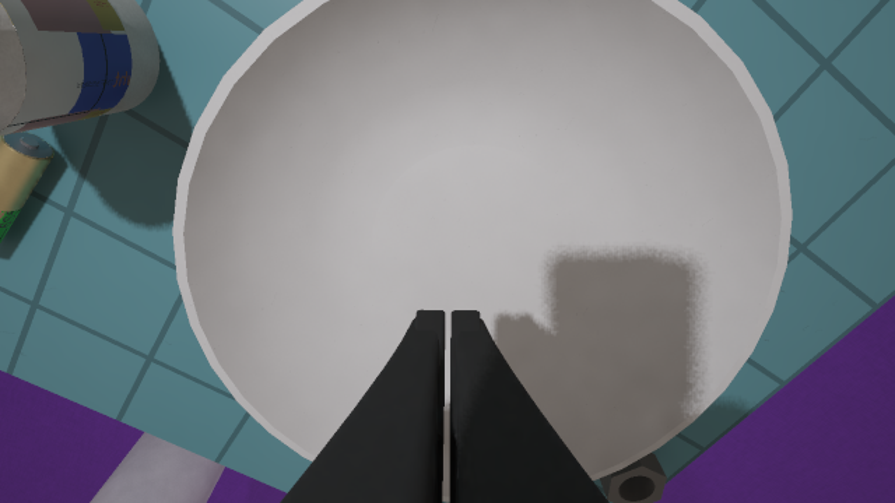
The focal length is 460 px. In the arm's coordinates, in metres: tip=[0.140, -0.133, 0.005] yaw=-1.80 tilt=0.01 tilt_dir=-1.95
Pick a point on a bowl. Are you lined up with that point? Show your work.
Bowl: at (488, 204)
Spot straight below the gripper: (445, 209)
Error right in the image: about 0.016 m
Error up in the image: about 0.003 m
Image right, in the arm's axes = (cos(yaw), sin(yaw)) = (cos(-1.80), sin(-1.80)) = (-0.227, -0.974)
Image up, in the arm's axes = (-sin(yaw), cos(yaw)) = (0.974, -0.227)
Move = error right * image right + error up * image up = 0.016 * (-0.227, -0.974) + 0.003 * (0.974, -0.227) = (-0.001, -0.016) m
Goal = tip + move = (0.140, -0.133) + (-0.001, -0.016) = (0.139, -0.149) m
Distance to move = sqrt((-0.001)^2 + (-0.016)^2) = 0.016 m
Lined up (within 0.02 m)? 0.016 < 0.02, so yes
